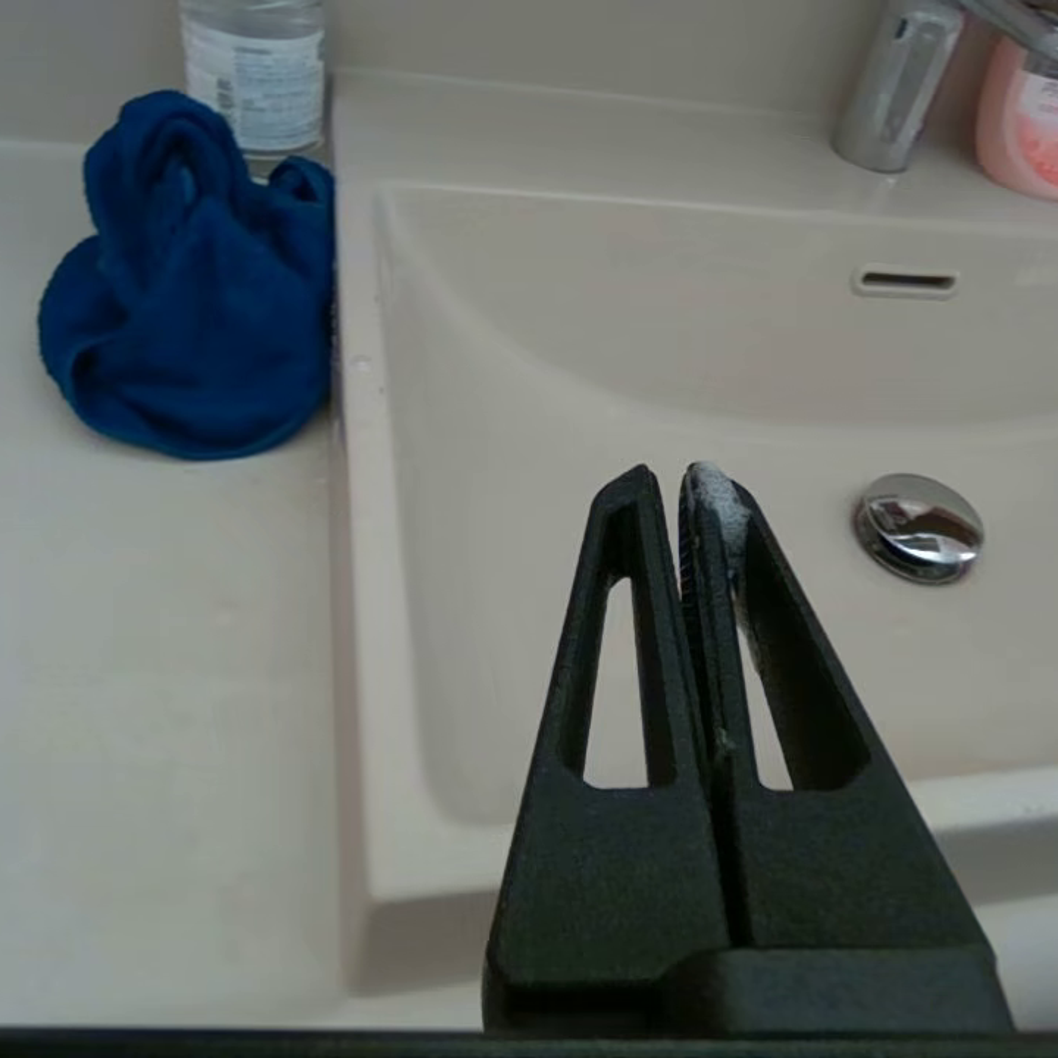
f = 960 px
(1) If the crumpled dark blue towel at pixel column 194, row 300 slid sideways at a constant speed, which way, left or right, would get it out of the photo later?
Solution: right
(2) Stitching this image onto the right end of a panorama, would the chrome drain plug sit nearer the stitch line than the far edge?
Solution: no
(3) To get rid of the chrome drain plug with a single half-width crop, which side should I cut away, right or left?
Solution: right
